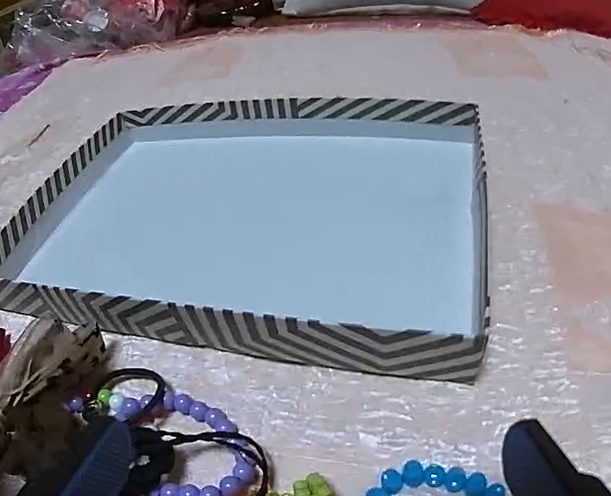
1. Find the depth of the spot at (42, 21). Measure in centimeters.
84.1 cm
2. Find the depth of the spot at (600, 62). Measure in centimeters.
48.6 cm
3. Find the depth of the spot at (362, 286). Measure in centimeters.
26.7 cm
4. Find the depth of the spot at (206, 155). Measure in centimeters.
40.5 cm
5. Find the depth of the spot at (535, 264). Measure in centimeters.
26.3 cm
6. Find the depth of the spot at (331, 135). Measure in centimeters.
39.3 cm
